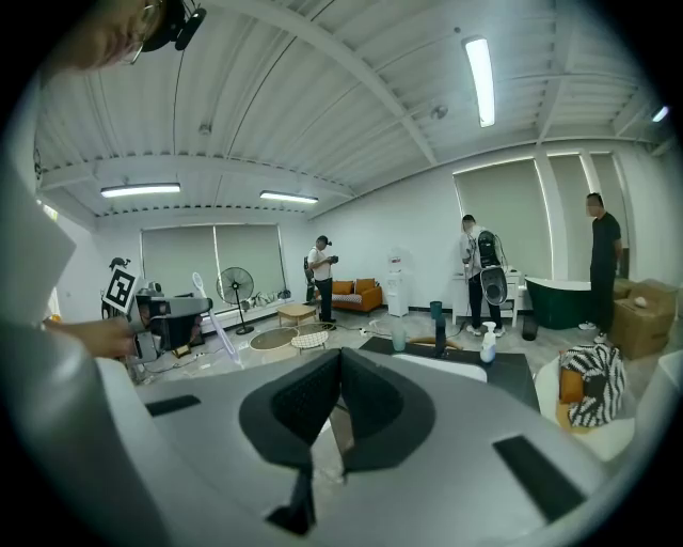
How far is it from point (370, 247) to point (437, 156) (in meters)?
2.169

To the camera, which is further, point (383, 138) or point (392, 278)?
point (392, 278)

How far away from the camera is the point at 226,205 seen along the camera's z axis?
2.998 metres

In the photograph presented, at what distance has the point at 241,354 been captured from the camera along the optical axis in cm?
205.3

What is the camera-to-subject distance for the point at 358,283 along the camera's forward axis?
3.709 metres

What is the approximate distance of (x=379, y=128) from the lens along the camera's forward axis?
159.5 cm

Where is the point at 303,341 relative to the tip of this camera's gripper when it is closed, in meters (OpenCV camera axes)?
(-0.388, 0.660, 1.437)

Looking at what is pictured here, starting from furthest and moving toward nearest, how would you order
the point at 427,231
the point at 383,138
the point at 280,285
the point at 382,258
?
the point at 280,285
the point at 382,258
the point at 427,231
the point at 383,138

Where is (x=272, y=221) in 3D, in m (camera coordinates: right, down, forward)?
(-1.868, -1.329, 4.031)

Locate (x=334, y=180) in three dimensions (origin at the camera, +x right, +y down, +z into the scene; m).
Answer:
(-0.153, -1.775, 2.896)

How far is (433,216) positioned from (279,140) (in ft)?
8.764

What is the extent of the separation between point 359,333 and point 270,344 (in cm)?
136.4

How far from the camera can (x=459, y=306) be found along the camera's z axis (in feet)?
6.828

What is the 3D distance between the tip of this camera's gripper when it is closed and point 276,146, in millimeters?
2399

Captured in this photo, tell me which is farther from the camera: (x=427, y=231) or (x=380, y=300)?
(x=380, y=300)

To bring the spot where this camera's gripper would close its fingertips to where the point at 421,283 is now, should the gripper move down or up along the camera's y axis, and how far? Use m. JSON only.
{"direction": "down", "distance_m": 0.181}

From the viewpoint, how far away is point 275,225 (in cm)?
416.1

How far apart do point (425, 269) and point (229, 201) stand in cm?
417.0

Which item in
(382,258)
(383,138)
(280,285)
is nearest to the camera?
(383,138)

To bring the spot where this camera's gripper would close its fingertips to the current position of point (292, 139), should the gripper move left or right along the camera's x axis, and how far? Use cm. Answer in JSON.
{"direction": "left", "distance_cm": 59.6}

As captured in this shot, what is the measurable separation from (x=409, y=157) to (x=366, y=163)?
2.456 ft

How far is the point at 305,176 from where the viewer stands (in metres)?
2.525

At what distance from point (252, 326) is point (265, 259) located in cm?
171.6

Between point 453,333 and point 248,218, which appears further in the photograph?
point 248,218

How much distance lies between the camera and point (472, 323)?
70.79 inches

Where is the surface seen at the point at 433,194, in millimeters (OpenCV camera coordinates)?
(1639, -1370, 2518)

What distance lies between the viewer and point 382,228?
3.269m
